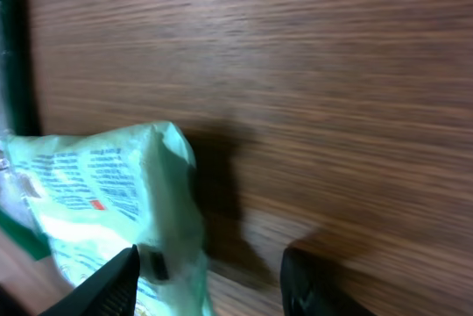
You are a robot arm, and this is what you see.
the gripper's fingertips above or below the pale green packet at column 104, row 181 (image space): below
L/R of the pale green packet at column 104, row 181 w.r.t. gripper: left
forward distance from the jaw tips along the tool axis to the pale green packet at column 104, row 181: 1.6 cm
